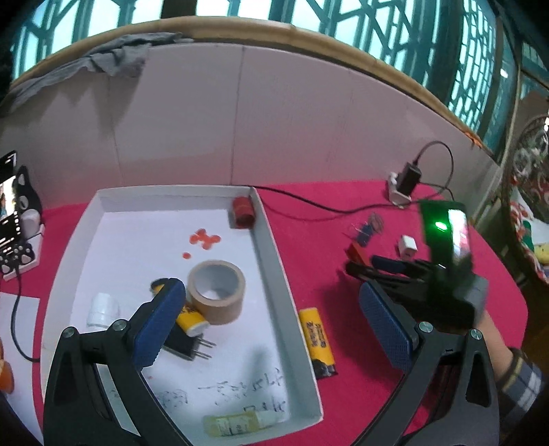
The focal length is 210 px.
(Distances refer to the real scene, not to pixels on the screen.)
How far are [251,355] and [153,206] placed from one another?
0.246 meters

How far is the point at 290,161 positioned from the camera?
0.384 m

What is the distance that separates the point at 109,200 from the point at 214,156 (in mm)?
185

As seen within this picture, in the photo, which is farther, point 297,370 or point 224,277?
point 224,277

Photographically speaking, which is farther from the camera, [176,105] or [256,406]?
[176,105]

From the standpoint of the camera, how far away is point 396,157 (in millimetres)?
474

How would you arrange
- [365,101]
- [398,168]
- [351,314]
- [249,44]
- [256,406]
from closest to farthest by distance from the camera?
[256,406], [351,314], [249,44], [365,101], [398,168]

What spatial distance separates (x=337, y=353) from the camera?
0.183 meters

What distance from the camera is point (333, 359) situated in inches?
6.71

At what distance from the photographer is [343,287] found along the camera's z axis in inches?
9.81

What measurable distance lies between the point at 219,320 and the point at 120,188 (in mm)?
234

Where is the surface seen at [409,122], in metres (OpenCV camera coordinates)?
(0.356, -0.261, 0.411)

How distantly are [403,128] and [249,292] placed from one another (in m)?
0.516

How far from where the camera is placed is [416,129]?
0.433 metres

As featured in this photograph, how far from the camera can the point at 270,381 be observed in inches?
6.09

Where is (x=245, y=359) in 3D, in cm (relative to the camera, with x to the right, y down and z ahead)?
(-2.4, 12.6, 16.8)

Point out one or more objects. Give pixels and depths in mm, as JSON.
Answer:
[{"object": "white tray", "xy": [272, 249], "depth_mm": 234}, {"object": "tape roll", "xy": [215, 291], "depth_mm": 216}, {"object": "yellow tube", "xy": [317, 338], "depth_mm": 185}]

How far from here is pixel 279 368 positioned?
6.53 inches
